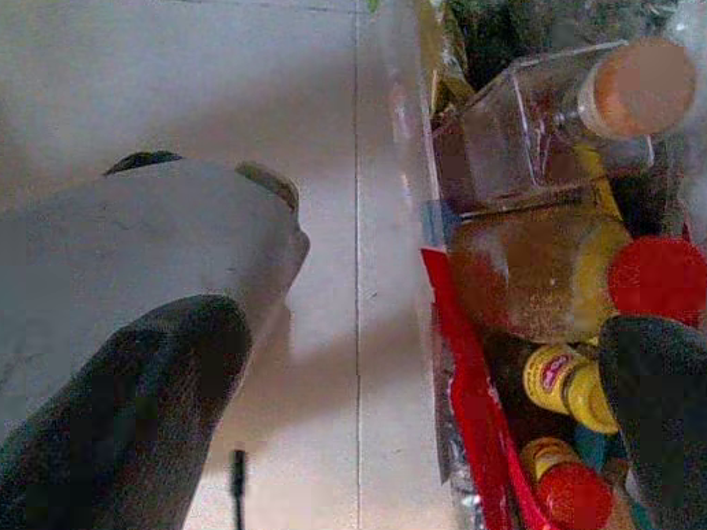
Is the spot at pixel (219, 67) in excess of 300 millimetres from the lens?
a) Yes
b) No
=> a
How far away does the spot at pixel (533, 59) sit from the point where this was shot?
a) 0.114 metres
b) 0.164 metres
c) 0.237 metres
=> c
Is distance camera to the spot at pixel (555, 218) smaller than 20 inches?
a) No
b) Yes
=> b
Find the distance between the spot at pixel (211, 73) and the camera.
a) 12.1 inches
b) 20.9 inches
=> b
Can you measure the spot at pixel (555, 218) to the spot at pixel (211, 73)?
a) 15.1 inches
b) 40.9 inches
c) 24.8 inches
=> a
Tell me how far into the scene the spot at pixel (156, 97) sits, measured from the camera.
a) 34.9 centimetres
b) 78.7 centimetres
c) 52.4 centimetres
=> c
